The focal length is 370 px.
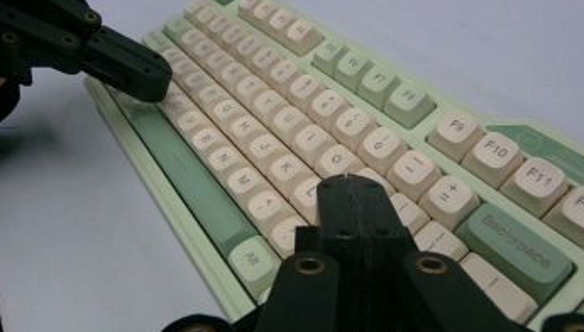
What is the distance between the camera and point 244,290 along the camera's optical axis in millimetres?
144

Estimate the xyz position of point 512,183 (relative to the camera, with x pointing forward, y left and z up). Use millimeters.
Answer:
(136, -85, -7)

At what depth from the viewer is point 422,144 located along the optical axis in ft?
0.528

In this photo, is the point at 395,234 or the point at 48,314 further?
the point at 48,314

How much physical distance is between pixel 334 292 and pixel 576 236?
0.112m

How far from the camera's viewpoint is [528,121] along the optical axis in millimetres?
158

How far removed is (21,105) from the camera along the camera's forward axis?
30.4cm

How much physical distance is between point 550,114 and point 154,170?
0.699ft

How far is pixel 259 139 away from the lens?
0.183 metres

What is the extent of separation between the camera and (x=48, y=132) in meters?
0.276

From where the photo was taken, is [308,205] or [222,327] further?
[308,205]

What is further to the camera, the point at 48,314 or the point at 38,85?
the point at 38,85

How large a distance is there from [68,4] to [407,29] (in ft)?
0.669

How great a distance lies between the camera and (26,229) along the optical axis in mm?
224

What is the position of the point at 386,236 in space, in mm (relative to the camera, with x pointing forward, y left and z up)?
(73, -19, -14)

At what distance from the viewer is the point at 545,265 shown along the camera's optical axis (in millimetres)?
116

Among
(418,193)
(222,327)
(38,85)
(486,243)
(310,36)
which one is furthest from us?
(38,85)

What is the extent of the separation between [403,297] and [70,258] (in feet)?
0.655

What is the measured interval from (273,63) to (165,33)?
0.361 feet

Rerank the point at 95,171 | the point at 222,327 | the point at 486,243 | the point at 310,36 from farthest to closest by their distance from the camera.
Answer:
the point at 95,171
the point at 310,36
the point at 486,243
the point at 222,327

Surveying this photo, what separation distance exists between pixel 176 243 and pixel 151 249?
14 mm

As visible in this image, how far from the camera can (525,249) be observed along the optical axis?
12.0cm

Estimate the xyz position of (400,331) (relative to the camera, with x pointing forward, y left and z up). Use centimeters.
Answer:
(6.9, -2.1, -3.2)
